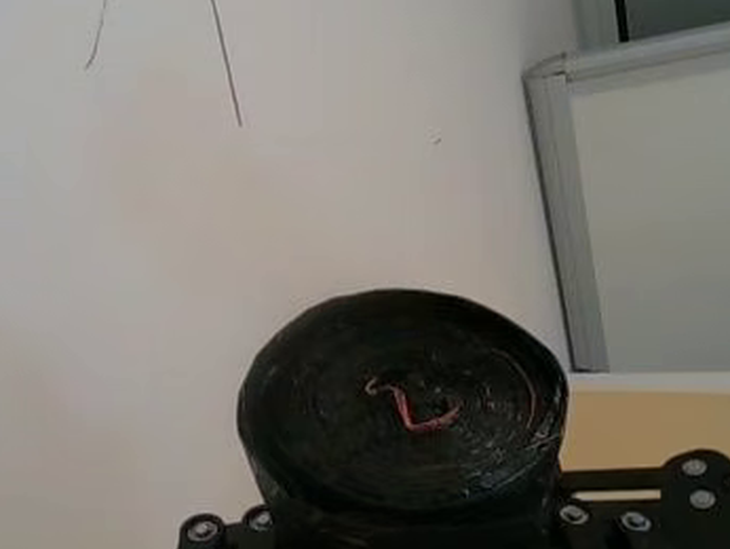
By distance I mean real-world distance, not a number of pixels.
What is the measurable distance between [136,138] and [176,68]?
1.40 inches

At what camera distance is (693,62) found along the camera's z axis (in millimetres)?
683

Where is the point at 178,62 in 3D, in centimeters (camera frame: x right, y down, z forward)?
(-6.6, -7.5, 30.6)

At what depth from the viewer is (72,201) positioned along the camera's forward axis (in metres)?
0.258

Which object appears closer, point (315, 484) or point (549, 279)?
point (315, 484)

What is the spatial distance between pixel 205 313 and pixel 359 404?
194 mm

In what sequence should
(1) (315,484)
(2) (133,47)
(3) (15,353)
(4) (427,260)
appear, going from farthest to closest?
(4) (427,260) > (2) (133,47) > (3) (15,353) > (1) (315,484)

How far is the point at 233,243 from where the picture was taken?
1.079 ft

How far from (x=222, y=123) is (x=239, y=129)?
0.011 meters

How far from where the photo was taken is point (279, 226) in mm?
359

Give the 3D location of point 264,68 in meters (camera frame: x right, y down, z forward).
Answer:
(-0.041, -0.085, 0.357)

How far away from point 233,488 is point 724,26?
56.4 cm

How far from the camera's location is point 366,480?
0.113 m

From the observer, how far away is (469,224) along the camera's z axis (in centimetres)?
57.3

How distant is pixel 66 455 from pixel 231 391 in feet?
0.272

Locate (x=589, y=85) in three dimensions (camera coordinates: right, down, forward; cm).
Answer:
(19.0, -15.9, 71.3)

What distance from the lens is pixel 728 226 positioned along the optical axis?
28.65 inches

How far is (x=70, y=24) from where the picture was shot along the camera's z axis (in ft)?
0.860

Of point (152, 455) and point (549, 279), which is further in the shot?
point (549, 279)

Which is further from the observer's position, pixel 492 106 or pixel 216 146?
pixel 492 106

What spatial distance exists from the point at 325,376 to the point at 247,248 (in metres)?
0.212

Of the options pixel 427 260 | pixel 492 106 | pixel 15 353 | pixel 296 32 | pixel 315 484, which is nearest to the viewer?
pixel 315 484

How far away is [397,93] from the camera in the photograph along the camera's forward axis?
1.563ft
